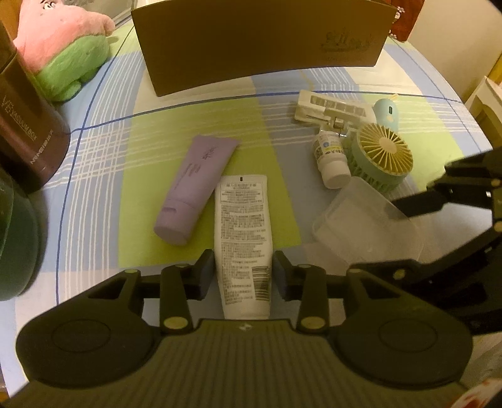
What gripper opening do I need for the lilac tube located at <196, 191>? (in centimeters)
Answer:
3.2 centimeters
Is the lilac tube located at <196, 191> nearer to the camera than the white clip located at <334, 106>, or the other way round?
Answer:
the lilac tube
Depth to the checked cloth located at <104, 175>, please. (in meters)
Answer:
0.205 meters
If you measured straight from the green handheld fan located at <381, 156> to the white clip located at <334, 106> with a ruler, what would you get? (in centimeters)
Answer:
7.4 centimeters
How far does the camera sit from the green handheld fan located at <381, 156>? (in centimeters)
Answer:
17.7 centimeters
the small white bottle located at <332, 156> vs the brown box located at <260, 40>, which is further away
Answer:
the brown box
